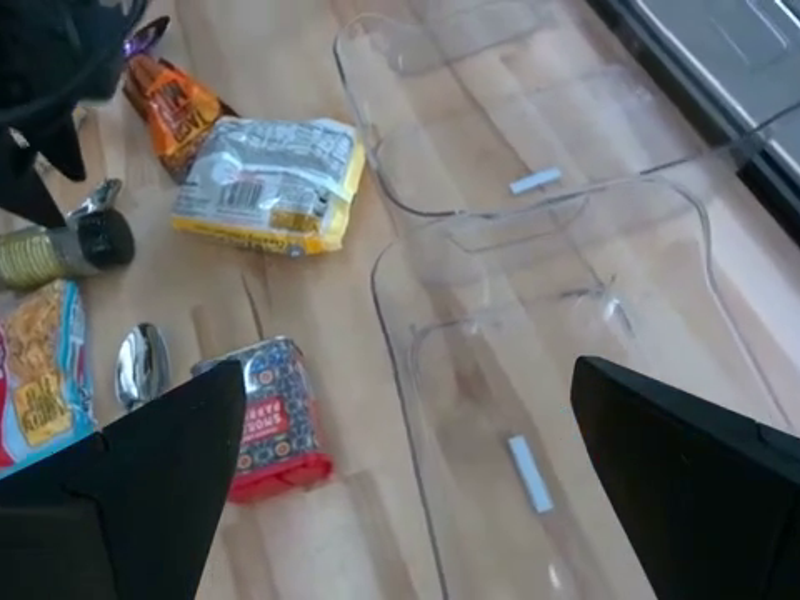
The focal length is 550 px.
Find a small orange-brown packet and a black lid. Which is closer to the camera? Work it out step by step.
Small orange-brown packet: pixel (179, 107), depth: about 46.6 cm
Black lid: pixel (104, 234), depth: about 39.5 cm
Compare the depths: 39.5 < 46.6
Closer to the camera: black lid
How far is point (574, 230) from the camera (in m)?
0.385
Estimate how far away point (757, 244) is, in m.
0.362
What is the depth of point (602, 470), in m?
0.104
